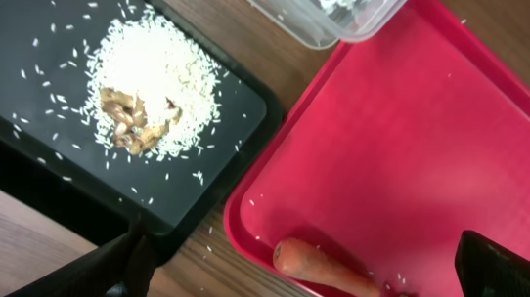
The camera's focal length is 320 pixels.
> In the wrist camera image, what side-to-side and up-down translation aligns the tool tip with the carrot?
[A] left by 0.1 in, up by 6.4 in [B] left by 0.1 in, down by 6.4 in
[B]
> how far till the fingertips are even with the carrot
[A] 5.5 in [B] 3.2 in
[A]
